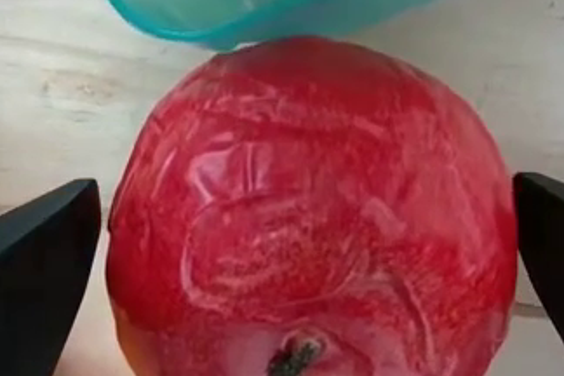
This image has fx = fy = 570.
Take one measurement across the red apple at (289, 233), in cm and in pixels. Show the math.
Physical size ≈ 6.4 cm
Endpoints: (108, 233), (516, 233)
Size in the image = 516 - 108 = 408 px
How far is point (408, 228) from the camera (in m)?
0.08
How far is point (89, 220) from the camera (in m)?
0.10
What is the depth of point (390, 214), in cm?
7.7
